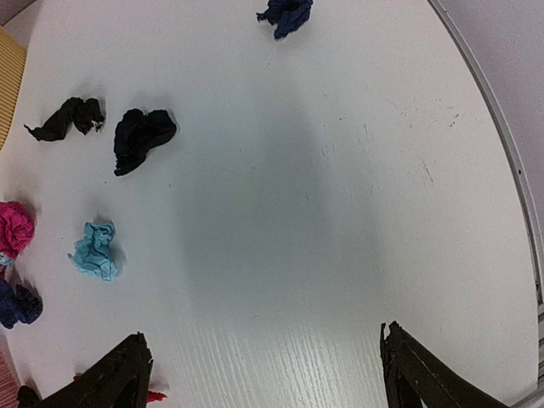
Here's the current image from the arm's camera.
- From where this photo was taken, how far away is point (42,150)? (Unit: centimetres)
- 24.9 cm
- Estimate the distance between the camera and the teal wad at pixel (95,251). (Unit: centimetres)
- 21.2 cm
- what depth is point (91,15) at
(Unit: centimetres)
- 27.6 cm
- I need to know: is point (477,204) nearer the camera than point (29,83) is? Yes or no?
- yes
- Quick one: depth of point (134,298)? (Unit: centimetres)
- 21.8 cm
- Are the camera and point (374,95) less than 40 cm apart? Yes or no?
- yes
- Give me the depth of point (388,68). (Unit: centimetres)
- 23.0 cm
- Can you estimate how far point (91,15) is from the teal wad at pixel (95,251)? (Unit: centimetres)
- 30.2 cm
